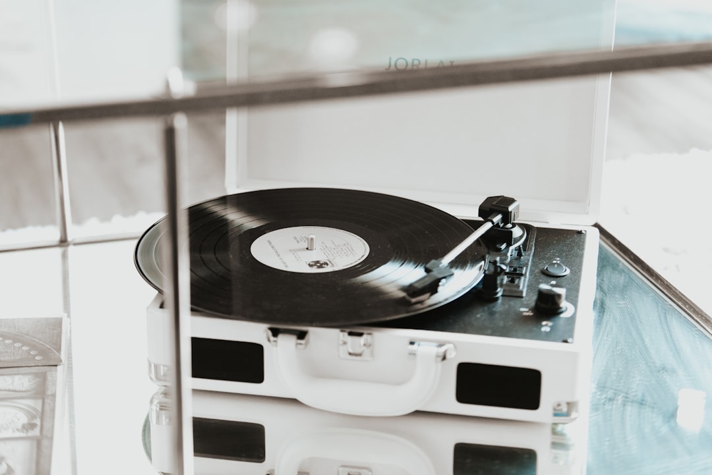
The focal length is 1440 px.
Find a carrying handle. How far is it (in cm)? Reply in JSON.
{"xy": [361, 390], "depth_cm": 112.2}
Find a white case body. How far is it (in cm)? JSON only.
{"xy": [397, 363], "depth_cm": 112.1}
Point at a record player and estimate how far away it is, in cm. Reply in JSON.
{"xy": [403, 254], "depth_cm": 122.6}
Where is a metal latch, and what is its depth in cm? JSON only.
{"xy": [439, 346], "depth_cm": 110.6}
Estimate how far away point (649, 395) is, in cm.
122.2
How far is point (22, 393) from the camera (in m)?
1.205
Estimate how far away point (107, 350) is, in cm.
128.8
